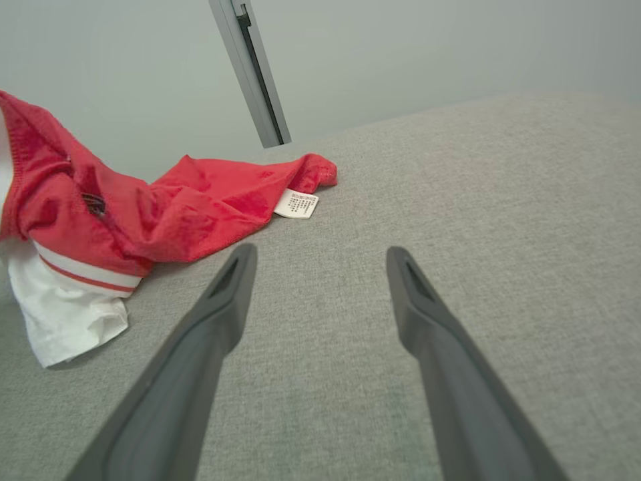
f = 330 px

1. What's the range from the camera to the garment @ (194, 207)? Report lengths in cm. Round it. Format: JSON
{"estimate_cm": 24}
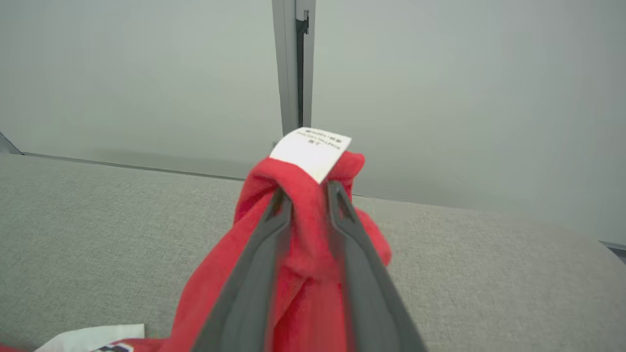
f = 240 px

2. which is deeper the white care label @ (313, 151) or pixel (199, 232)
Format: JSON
{"estimate": "pixel (199, 232)"}
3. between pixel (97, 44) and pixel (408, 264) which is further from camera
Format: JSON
{"estimate": "pixel (97, 44)"}
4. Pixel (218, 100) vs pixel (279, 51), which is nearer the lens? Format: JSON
{"estimate": "pixel (279, 51)"}
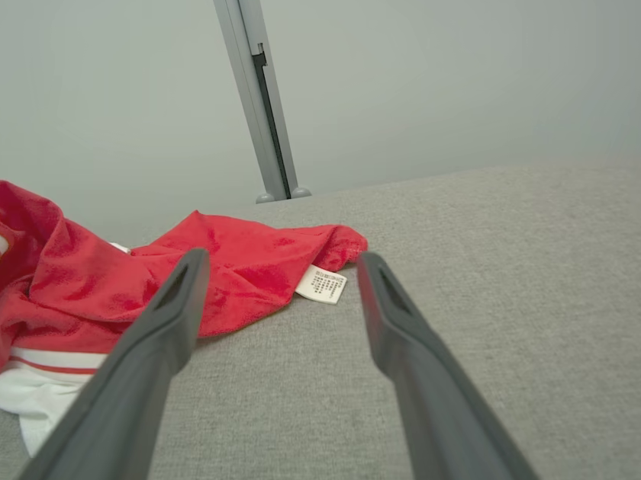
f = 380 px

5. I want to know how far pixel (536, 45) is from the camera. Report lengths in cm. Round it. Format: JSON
{"estimate_cm": 59}
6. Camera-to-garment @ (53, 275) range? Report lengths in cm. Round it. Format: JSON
{"estimate_cm": 21}
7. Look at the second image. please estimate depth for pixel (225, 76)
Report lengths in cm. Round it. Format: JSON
{"estimate_cm": 47}
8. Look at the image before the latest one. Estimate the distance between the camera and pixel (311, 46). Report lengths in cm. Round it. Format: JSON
{"estimate_cm": 41}
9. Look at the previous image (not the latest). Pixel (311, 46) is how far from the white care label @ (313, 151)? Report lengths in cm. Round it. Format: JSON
{"estimate_cm": 37}
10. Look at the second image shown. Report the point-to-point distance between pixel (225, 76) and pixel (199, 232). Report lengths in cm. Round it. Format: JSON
{"estimate_cm": 34}
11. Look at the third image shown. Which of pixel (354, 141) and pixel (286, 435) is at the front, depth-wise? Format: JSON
{"estimate": "pixel (286, 435)"}
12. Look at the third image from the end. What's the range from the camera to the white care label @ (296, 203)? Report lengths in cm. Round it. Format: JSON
{"estimate_cm": 26}
